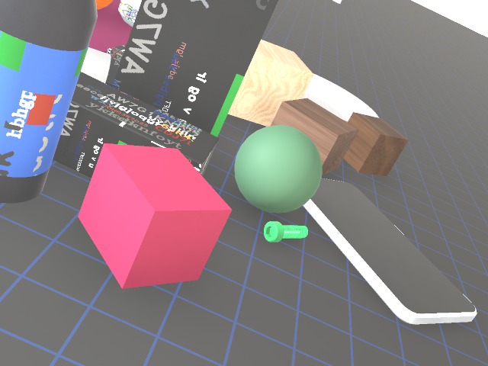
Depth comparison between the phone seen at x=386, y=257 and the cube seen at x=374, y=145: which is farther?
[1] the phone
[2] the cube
2
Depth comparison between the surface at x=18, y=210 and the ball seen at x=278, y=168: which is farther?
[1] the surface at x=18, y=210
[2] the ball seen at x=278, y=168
2
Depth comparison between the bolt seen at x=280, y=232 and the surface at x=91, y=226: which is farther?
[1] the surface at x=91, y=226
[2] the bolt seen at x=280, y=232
2
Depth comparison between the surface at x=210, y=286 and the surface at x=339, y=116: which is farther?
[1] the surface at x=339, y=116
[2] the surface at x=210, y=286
1
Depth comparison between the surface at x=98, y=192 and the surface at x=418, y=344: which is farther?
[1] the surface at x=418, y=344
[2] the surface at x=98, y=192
1
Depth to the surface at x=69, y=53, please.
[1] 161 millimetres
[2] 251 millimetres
2
